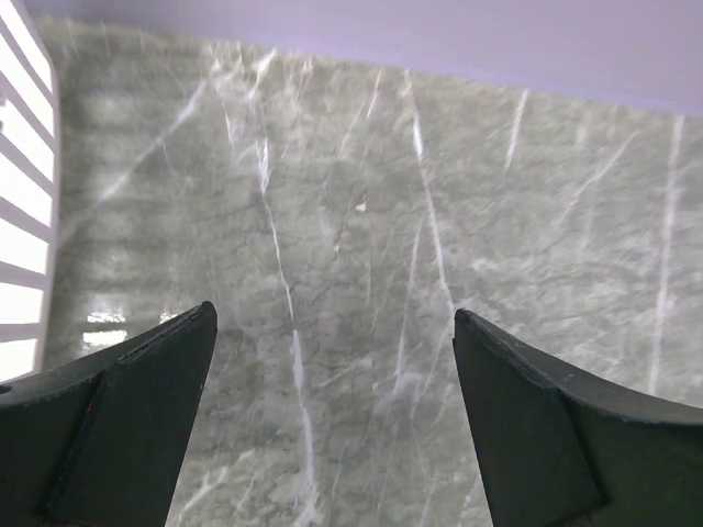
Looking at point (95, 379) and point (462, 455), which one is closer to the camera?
point (95, 379)

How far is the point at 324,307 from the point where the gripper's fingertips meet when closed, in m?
0.10

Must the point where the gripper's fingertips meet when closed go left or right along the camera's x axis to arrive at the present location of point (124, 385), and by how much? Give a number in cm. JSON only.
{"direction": "left", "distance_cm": 4.2}

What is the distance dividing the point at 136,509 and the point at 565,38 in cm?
30.4

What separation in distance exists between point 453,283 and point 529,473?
18.8cm

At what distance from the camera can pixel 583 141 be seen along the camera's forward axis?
0.31 meters

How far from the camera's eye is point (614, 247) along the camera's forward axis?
0.31 m

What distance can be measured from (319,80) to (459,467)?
24.8 cm

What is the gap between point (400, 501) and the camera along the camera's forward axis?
0.795 feet

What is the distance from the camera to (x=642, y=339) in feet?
1.00

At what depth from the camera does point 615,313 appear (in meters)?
0.30

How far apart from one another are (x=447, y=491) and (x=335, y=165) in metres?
0.20

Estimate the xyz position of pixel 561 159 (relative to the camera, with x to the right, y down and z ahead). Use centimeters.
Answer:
(15.2, -7.7, 30.6)

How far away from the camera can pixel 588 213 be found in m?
0.31

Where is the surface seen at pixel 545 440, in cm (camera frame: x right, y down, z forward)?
(3.6, 3.2, 7.9)

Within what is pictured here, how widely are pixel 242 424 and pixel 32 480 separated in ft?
0.55

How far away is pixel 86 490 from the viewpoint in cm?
7.8

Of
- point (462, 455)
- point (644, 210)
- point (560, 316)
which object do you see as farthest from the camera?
point (644, 210)

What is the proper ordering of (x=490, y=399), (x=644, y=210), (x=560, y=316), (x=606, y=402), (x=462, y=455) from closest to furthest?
(x=606, y=402) < (x=490, y=399) < (x=462, y=455) < (x=560, y=316) < (x=644, y=210)

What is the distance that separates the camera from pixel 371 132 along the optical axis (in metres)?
0.27

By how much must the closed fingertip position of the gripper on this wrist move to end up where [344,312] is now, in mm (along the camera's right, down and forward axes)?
(3, 9, 98)

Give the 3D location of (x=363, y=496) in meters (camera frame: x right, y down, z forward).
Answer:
(0.007, 0.128, 0.237)

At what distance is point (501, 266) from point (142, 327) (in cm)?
21.7

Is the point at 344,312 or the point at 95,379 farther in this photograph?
the point at 344,312

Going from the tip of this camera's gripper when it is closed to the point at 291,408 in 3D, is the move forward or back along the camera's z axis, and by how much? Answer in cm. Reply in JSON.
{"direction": "forward", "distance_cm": 8.3}

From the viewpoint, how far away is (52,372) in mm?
89

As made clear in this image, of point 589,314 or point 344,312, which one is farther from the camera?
point 589,314
